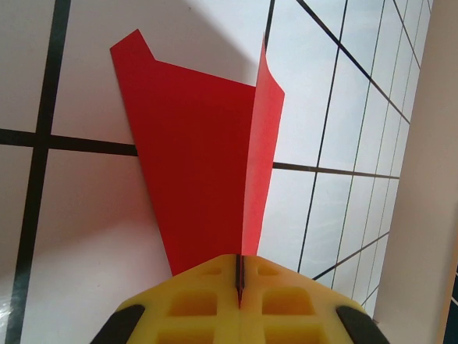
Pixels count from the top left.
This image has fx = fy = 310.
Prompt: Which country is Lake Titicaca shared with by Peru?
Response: Bolivia

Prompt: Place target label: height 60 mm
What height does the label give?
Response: 60 mm

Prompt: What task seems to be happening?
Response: Handling or folding paper

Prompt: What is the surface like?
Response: It is a pale, shiny surface marked with a grid of dark lines.

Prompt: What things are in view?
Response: A folded red sheet that looks like paper, yellow gripper fingers, and a pale surface with dark grid lines.

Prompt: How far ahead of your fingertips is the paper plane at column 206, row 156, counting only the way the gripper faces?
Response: Around 40 mm.

